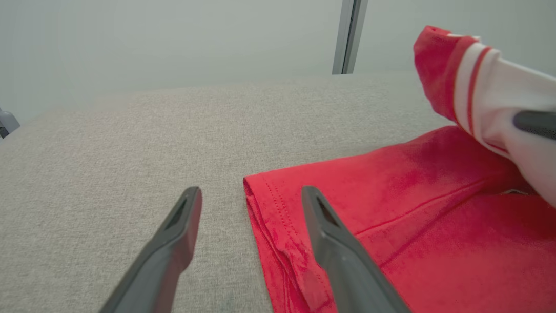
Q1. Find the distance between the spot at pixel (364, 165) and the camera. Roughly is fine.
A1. about 21 cm

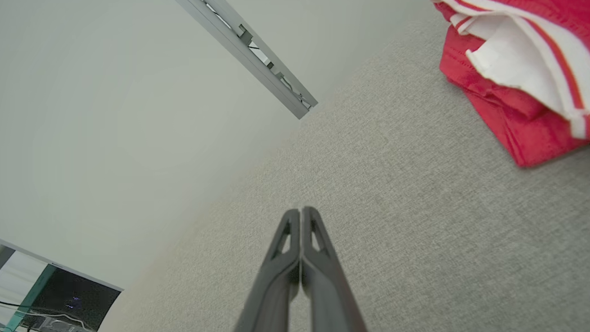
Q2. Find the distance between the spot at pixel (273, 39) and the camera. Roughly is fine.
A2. about 66 cm

